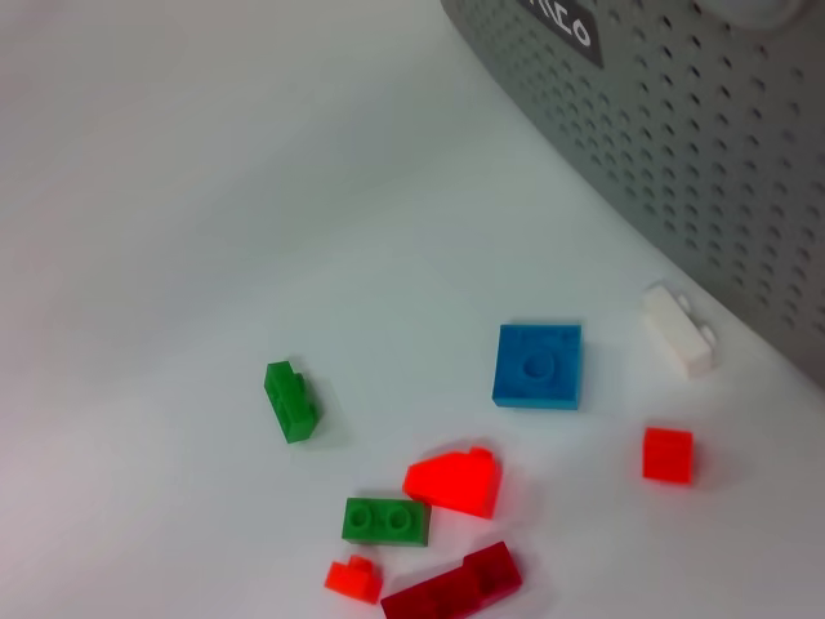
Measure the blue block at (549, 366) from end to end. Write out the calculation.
Actual span ≈ 3.2 cm
Endpoints: (496, 365), (580, 367)
Span in pixels = √((580 − 496)² + (367 − 365)²) = 84 px
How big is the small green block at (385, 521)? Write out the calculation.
Actual span ≈ 3.2 cm
Endpoints: (344, 519), (429, 524)
Span in pixels = √((429 − 344)² + (524 − 519)²) = 85 px
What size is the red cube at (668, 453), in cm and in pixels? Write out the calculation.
Actual span ≈ 1.8 cm
Endpoints: (668, 430), (668, 481)
Span in pixels = 481 − 430 = 51 px
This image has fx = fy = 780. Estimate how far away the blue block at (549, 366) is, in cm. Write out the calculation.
Distance from the camera = focal length × actual span / span in pixels = 780 × 3.2 / 84 = 29.7 cm
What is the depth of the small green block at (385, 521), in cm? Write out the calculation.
Distance from the camera = focal length × actual span / span in pixels = 780 × 3.2 / 85 = 29.4 cm
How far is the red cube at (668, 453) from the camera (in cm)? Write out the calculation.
Distance from the camera = focal length × actual span / span in pixels = 780 × 1.8 / 51 = 27.5 cm
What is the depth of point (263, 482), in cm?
32.8
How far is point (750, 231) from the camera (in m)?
0.232
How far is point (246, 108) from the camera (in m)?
0.432
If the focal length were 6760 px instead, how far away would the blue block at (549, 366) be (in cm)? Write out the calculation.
Distance from the camera = focal length × actual span / span in pixels = 6760 × 3.2 / 84 = 257.5 cm
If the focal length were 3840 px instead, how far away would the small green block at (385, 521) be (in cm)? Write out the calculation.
Distance from the camera = focal length × actual span / span in pixels = 3840 × 3.2 / 85 = 144.6 cm
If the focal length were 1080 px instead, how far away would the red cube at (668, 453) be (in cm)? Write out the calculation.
Distance from the camera = focal length × actual span / span in pixels = 1080 × 1.8 / 51 = 38.1 cm
